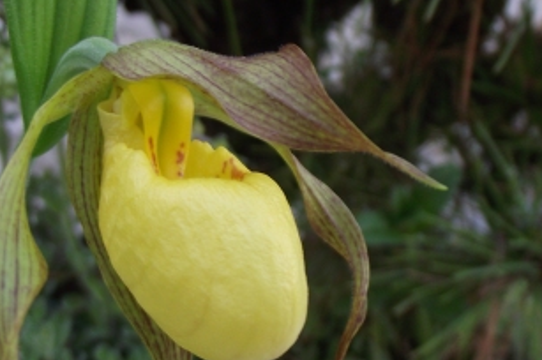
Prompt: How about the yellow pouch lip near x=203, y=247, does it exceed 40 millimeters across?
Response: No

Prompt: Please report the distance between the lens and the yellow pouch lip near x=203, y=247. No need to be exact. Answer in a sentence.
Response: The distance between the lens and the yellow pouch lip near x=203, y=247 is 17 centimeters.

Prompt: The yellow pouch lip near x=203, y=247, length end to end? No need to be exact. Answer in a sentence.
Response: The longest measurement of the yellow pouch lip near x=203, y=247 is around 5 centimeters.

